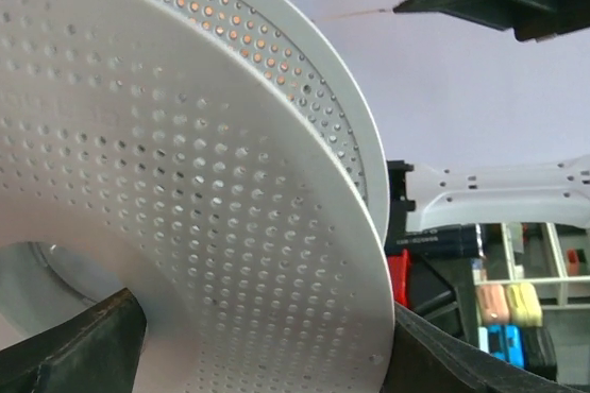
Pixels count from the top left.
Is the grey perforated spool @ (24, 115) within a radius of 10 centimeters around the gripper fingertips? (Y/N) Y
